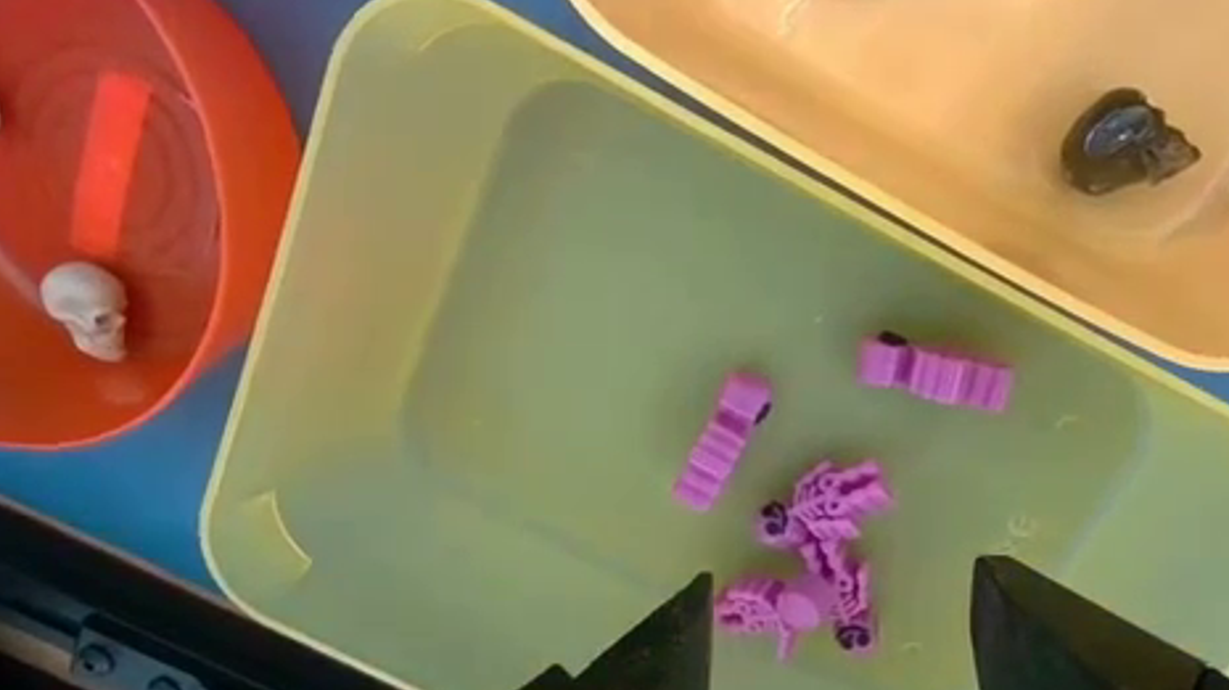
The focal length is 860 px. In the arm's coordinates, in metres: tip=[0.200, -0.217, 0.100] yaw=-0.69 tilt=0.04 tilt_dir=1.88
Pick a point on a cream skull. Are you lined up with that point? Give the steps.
Cream skull: at (85, 300)
Where the gripper would land: (799, 386)
Gap right in the picture: about -0.175 m
Gap up in the picture: about 0.022 m
Picture right, in the arm's axes = (cos(yaw), sin(yaw)) = (cos(-0.69), sin(-0.69)) = (0.771, -0.637)
Picture up, in the arm's axes = (-sin(yaw), cos(yaw)) = (0.637, 0.771)
Move = gap right * picture right + gap up * picture up = -0.175 * (0.771, -0.637) + 0.022 * (0.637, 0.771) = (-0.121, 0.128) m
Target = tip + move = (0.200, -0.217) + (-0.121, 0.128) = (0.079, -0.089) m
Distance to move = sqrt((-0.121)^2 + 0.128^2) = 0.176 m
Lined up (within 0.02 m)? 0.176 >= 0.02, so no
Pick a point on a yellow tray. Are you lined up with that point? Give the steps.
Yellow tray: at (556, 255)
Where the gripper would land: (799, 386)
Gap right in the picture: about -0.059 m
Gap up in the picture: about 0.032 m
Picture right, in the arm's axes = (cos(yaw), sin(yaw)) = (cos(-0.69), sin(-0.69)) = (0.771, -0.637)
Picture up, in the arm's axes = (-sin(yaw), cos(yaw)) = (0.637, 0.771)
Move = gap right * picture right + gap up * picture up = -0.059 * (0.771, -0.637) + 0.032 * (0.637, 0.771) = (-0.025, 0.062) m
Target = tip + move = (0.200, -0.217) + (-0.025, 0.062) = (0.175, -0.155) m
Distance to move = sqrt((-0.025)^2 + 0.062^2) = 0.067 m
Lined up (within 0.02 m)? 0.067 >= 0.02, so no
